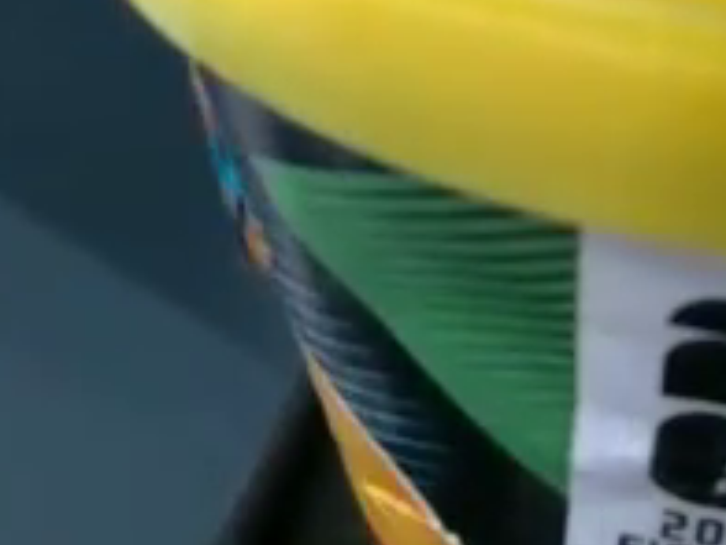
Tell me if the spot at (x=183, y=524) is farther away than the spot at (x=64, y=265). (yes/no)
No.
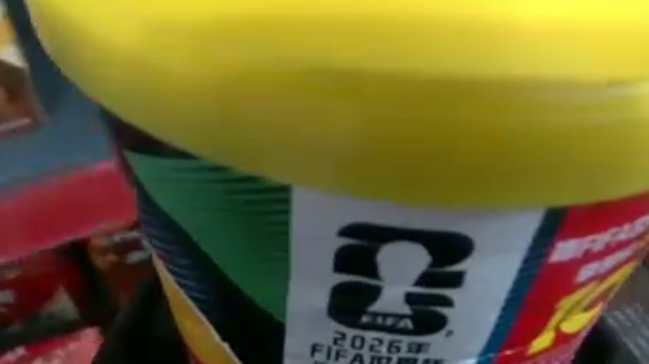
Tell me if the spot at (x=6, y=228) is farther away than the spot at (x=634, y=317). (yes/no)
No.
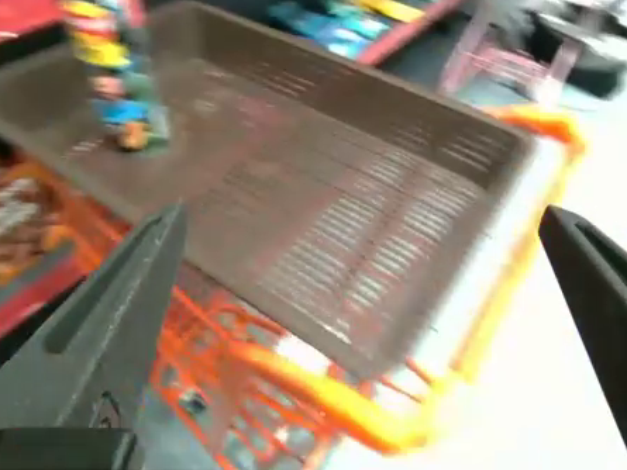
Tell me if the spot at (x=275, y=124) is farther away than the spot at (x=298, y=241). (yes/no)
Yes.
